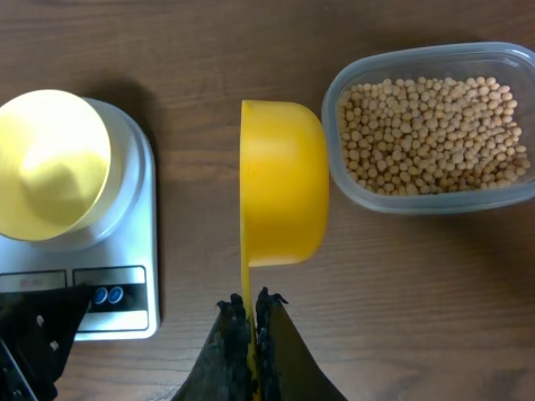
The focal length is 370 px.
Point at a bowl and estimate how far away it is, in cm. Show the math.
Pixel: (499, 60)
Opposite edges: (434, 46), (460, 212)
Apparent size = √((460 − 434)² + (212 − 46)²) = 168 px
True size ≈ 12.2 cm
Depth = focal length × true size ÷ apparent size = 370 × 12.2 ÷ 168 = 26.9 cm
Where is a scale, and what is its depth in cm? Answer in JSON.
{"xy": [101, 257], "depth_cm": 32.0}
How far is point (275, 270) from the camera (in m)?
0.323
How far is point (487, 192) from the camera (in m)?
0.243
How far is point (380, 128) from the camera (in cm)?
27.7
